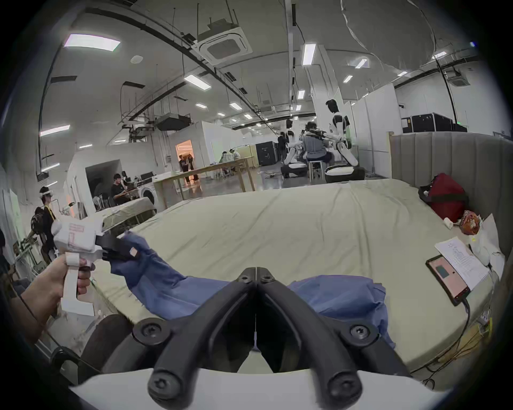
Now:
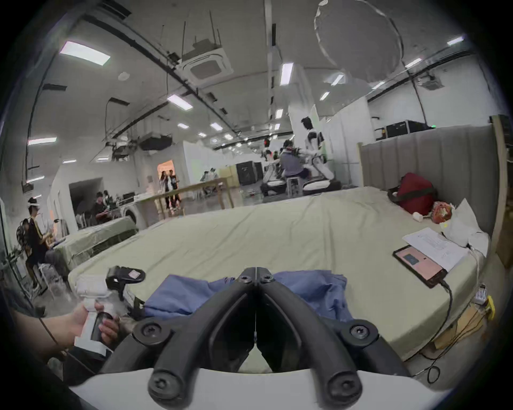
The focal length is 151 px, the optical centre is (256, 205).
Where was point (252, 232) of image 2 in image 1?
[278, 221]
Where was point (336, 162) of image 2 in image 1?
[360, 148]
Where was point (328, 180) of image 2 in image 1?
[352, 166]
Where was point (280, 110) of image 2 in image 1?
[302, 91]
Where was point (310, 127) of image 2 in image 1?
[335, 110]
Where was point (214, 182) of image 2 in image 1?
[234, 163]
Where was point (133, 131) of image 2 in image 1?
[150, 113]
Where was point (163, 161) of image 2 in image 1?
[181, 141]
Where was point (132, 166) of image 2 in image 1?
[150, 147]
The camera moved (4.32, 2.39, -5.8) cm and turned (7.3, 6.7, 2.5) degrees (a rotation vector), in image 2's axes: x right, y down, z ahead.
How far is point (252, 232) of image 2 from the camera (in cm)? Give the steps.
Same point in image 1: (278, 221)
Lens distortion: small
Without the rotation = (278, 221) rotated by (-7.3, -6.7, -2.5) degrees = (262, 240)
Disparity in x = 262 - 252 = 10 px
Pixels from centre = 262 - 256 = 6 px
Depth = (focal length * move right - pixels from centre * move ahead) / disparity = (151 * 4.32 - 6 * (-5.8)) / 10 = (652.32 - (-34.8)) / 10 = 687.12 / 10 = 68.7 cm
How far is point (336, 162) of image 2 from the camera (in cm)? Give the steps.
Same point in image 1: (360, 148)
Lens distortion: too large to triangulate
Depth by eye ≈ 356.7 cm
